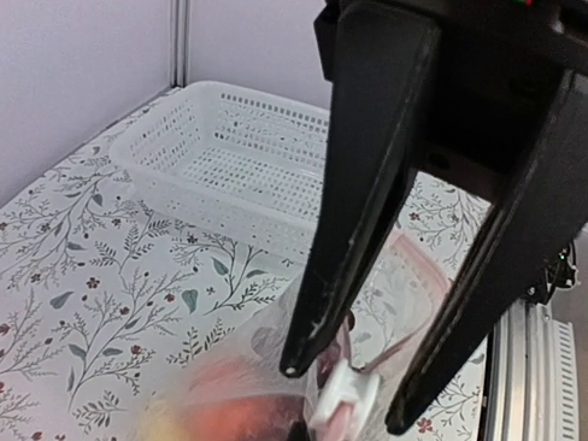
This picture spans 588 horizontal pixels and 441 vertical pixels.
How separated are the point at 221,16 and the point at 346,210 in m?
0.824

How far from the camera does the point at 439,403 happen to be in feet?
1.320

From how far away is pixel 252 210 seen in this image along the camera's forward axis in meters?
0.440

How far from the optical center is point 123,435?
1.095ft

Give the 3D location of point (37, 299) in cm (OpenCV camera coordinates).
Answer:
(-30.9, 9.3, 42.4)

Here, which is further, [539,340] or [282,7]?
[282,7]

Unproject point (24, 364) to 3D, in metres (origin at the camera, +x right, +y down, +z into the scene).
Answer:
(-0.294, 0.153, 0.362)

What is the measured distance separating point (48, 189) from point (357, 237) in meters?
0.624

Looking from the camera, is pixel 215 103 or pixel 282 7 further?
pixel 282 7

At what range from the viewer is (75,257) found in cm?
47.9

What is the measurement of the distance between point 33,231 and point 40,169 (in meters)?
0.155

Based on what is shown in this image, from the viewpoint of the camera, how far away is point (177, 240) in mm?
527

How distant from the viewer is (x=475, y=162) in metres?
0.107

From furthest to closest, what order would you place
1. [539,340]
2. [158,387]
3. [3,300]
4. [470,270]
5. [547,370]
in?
[539,340]
[547,370]
[3,300]
[158,387]
[470,270]

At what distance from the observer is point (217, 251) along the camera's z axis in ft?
1.719

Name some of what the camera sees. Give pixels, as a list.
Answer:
- zipper (431, 271)

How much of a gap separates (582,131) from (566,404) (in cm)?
51.5

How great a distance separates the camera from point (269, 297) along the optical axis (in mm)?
484
